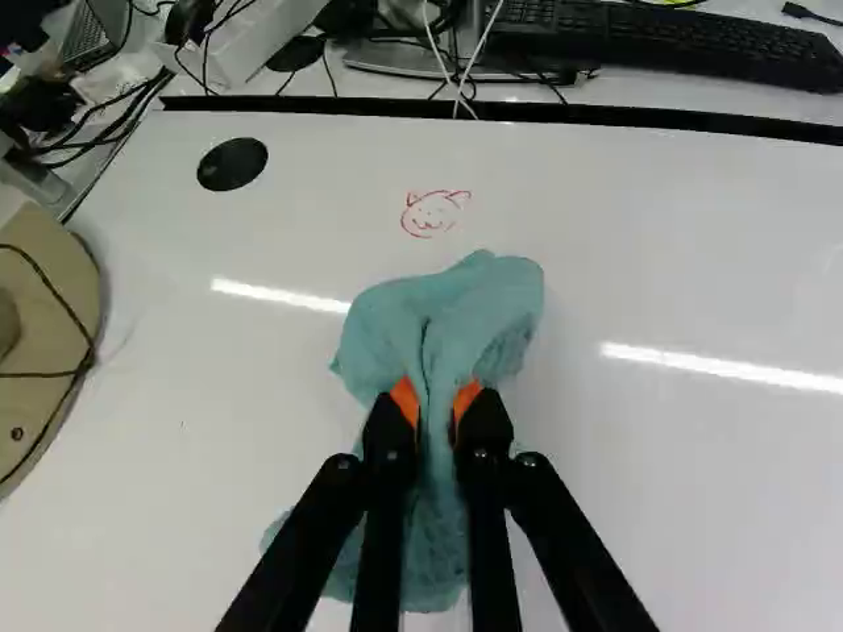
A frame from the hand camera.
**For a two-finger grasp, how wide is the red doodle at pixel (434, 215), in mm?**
Close to 63 mm.

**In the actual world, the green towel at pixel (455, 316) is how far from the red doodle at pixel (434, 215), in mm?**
Best guess: 213 mm.

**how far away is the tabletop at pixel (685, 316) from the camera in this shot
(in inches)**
I'd estimate 10.5 in.

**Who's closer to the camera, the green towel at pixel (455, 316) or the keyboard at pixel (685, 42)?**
Should be the green towel.

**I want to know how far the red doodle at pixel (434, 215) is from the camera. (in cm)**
Depth: 33.0 cm.

